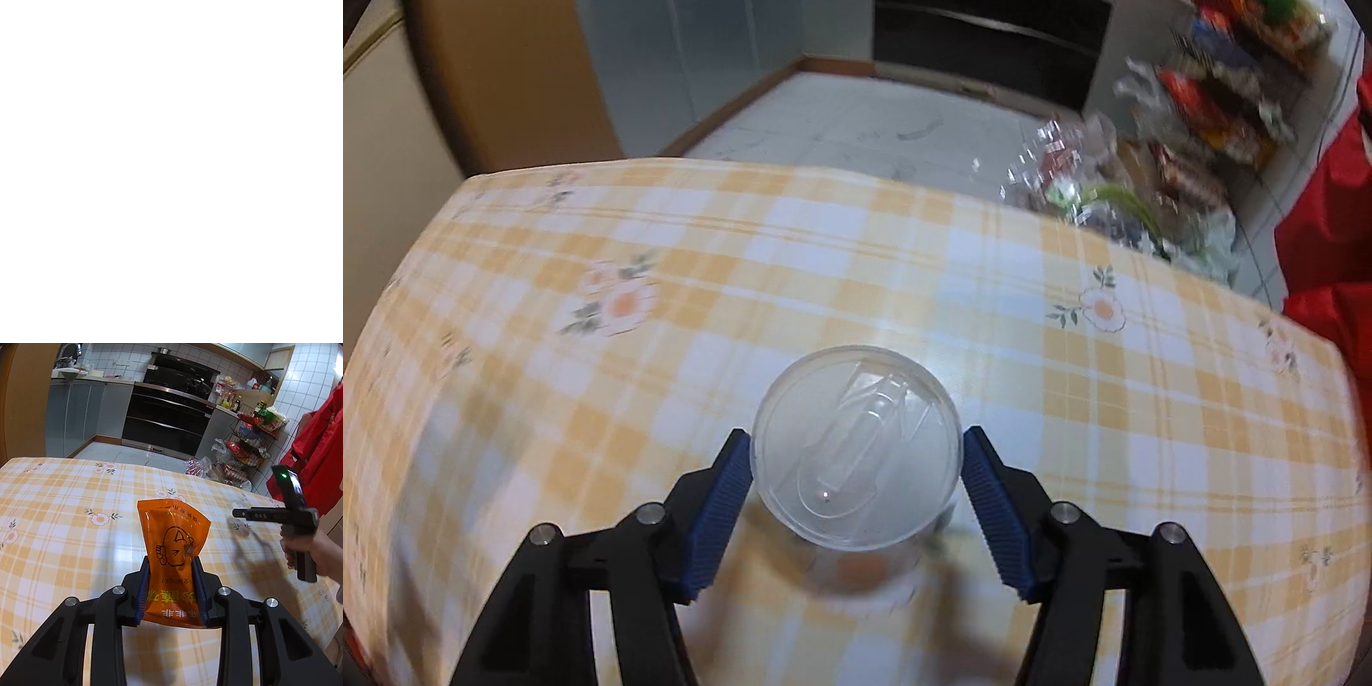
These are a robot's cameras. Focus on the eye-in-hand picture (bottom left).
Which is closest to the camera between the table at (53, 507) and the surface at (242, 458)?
the table at (53, 507)
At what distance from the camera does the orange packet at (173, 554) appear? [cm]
10.9 cm
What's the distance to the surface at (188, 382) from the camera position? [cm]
138.2 cm
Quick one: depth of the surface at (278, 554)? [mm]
335 mm
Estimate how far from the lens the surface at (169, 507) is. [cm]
11.8 cm
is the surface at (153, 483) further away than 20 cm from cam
yes
